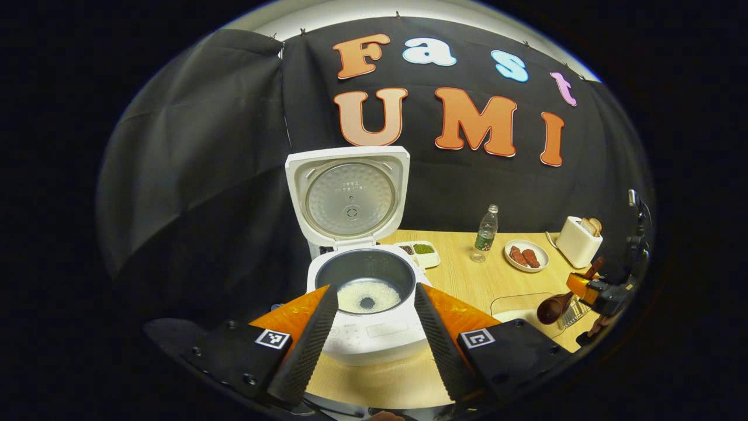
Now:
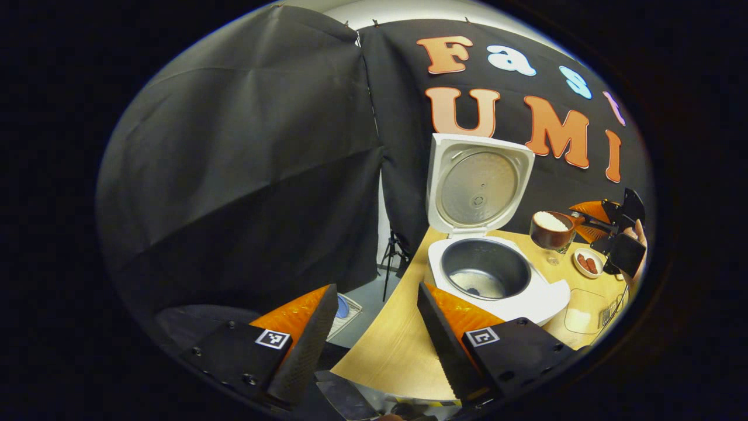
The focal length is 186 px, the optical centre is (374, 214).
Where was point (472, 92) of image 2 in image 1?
[378, 93]
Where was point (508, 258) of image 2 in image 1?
[397, 265]
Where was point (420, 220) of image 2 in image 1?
hidden
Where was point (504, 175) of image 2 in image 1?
[374, 183]
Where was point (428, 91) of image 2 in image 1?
[336, 98]
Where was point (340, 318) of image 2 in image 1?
hidden
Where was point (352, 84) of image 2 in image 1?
[261, 101]
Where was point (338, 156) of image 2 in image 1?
[246, 176]
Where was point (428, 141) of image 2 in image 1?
hidden
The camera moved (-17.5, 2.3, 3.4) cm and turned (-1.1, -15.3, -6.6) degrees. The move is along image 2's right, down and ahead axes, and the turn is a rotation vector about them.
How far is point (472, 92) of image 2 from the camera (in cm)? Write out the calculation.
Match in image 1: (378, 93)
Lens distortion: too large to triangulate
Estimated depth ≈ 56.6 cm
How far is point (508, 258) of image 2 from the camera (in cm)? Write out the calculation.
Match in image 1: (397, 265)
Lens distortion: too large to triangulate
Estimated depth ≈ 35.3 cm
